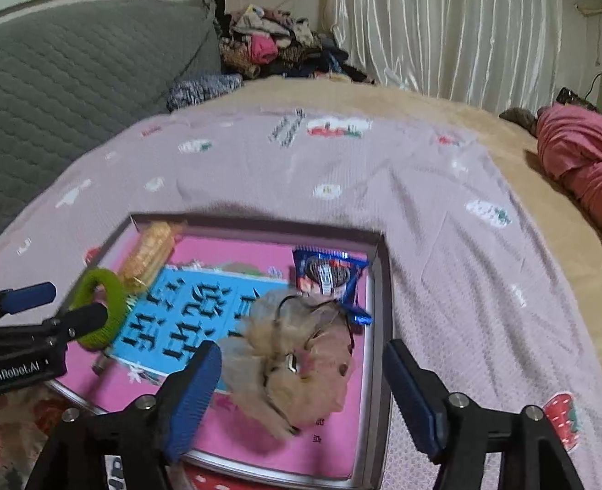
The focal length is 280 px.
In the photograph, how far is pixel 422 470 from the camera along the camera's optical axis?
12.8 centimetres

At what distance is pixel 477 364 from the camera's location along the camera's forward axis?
18.5 cm

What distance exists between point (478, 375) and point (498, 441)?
0.16 metres

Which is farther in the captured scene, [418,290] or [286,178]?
[286,178]

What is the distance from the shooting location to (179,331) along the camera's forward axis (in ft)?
0.72

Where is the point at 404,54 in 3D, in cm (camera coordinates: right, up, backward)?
(79.6, 152.1, -174.8)

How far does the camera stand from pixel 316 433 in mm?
157

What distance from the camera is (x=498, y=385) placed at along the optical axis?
168 mm

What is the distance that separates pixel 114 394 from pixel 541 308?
16.75 inches

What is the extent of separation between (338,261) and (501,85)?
272.8 centimetres

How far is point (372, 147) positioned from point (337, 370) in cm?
44.0

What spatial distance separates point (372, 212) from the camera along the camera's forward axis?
1.075ft

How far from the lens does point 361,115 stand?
69.5 cm

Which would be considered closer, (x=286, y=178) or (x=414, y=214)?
(x=414, y=214)

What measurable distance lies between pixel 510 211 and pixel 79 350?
1.938ft

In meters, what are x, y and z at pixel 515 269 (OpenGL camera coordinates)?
(0.252, -0.022, -0.261)

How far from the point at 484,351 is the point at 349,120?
0.59 metres

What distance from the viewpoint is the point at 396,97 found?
1.00 metres

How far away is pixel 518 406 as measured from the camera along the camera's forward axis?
0.487ft

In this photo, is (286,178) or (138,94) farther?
(138,94)

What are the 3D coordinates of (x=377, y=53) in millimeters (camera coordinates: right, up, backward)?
(580, 1507, -1764)

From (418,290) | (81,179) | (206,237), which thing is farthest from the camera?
(81,179)

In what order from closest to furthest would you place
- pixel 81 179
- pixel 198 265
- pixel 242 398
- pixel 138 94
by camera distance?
pixel 242 398
pixel 198 265
pixel 81 179
pixel 138 94
